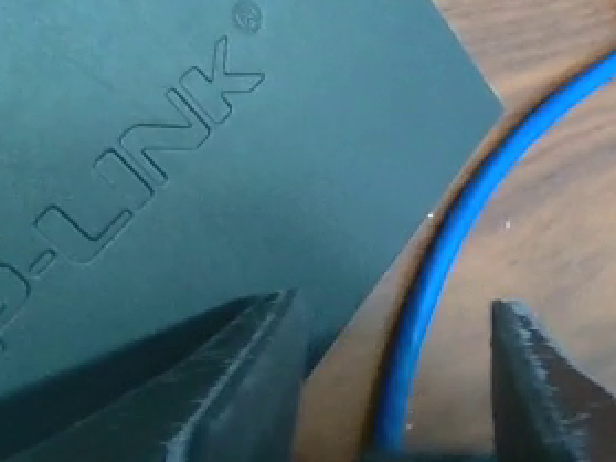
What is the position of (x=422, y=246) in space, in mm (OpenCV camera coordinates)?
(28, 4, 205)

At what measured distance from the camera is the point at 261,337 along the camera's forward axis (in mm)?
123

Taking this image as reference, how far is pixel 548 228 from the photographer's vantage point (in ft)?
0.75

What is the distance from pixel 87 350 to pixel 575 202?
5.81 inches

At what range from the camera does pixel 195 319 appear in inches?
5.78

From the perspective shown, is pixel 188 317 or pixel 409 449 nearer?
pixel 188 317

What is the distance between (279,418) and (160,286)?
0.100ft

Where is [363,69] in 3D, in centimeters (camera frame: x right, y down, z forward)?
(1.1, -3.1, 16.3)

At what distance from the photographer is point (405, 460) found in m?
0.19

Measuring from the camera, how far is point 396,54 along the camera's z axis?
6.60 inches

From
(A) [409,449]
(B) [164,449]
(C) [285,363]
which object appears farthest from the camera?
(A) [409,449]

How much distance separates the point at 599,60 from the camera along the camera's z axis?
0.23 m

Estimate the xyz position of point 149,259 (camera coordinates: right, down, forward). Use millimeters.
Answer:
(-24, 4, 142)

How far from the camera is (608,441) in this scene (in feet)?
0.27

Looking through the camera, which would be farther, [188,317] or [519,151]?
[519,151]

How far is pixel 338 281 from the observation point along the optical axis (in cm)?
16.2

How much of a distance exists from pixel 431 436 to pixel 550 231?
0.212ft

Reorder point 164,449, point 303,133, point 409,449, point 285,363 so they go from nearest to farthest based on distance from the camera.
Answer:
point 164,449, point 285,363, point 303,133, point 409,449

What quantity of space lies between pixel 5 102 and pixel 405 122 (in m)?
0.07

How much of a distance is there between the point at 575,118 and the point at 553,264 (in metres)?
0.04

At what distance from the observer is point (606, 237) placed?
0.24 metres

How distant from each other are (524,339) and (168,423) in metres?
0.05
